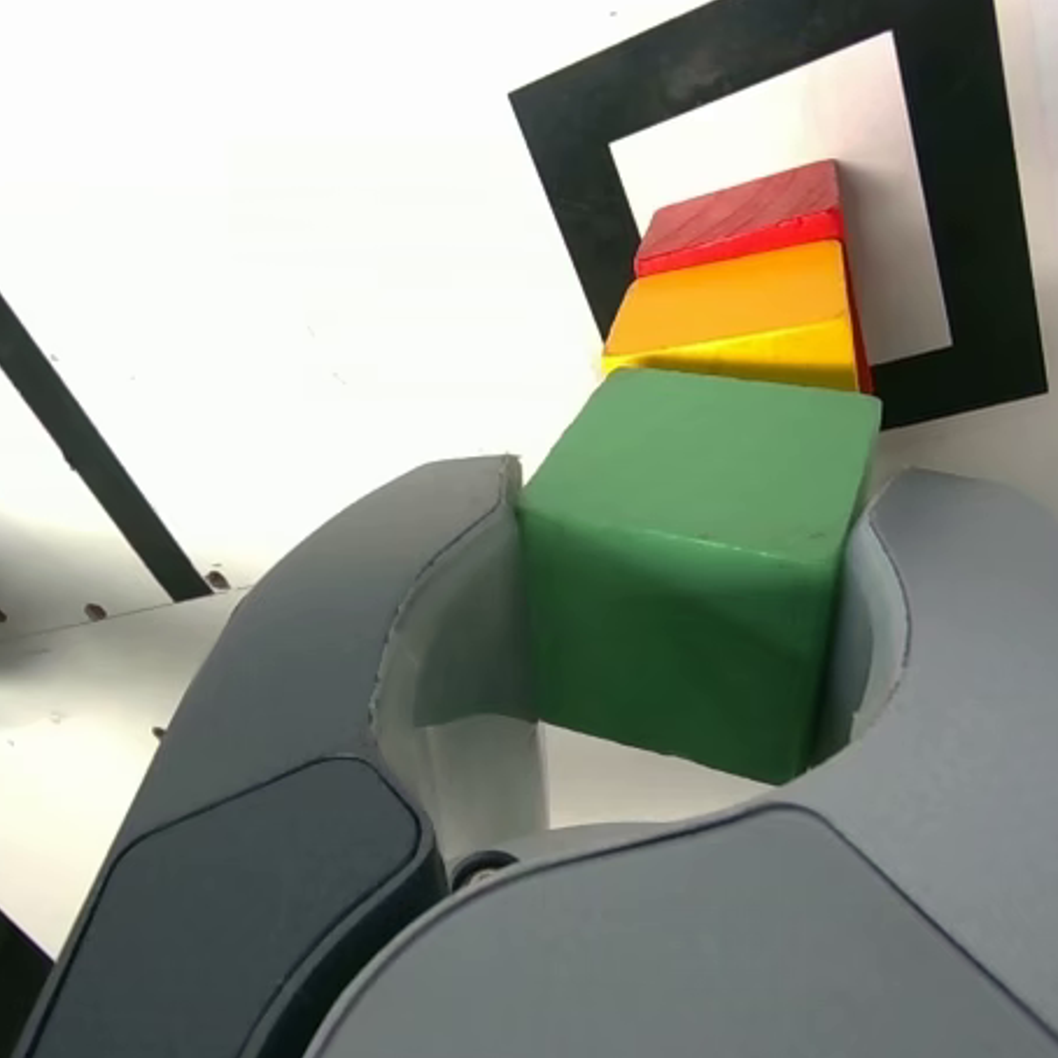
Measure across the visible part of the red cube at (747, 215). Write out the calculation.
True size ≈ 4.1 cm
Edge pixels: (643, 235), (842, 197)
Apparent size = sqrt((842 - 643)^2 + (235 - 197)^2) = 203 px
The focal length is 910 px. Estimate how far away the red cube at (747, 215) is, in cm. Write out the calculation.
Depth = focal length * true size / apparent size = 910 * 4.1 / 203 = 18.4 cm
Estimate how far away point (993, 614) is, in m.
0.079
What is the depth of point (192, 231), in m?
0.246
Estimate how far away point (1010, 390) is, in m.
0.215
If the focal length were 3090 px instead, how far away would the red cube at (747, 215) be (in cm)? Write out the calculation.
Depth = focal length * true size / apparent size = 3090 * 4.1 / 203 = 62.4 cm
